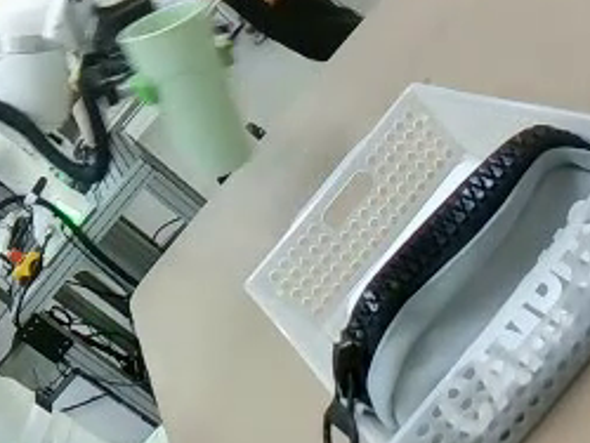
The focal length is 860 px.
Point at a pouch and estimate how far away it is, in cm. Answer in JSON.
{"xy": [470, 267], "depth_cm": 44.1}
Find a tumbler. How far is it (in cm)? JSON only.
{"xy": [189, 90], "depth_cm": 78.6}
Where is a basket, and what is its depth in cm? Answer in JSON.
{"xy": [366, 217], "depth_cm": 67.4}
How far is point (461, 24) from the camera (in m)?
0.858
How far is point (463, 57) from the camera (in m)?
0.803
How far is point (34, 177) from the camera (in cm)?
243.1
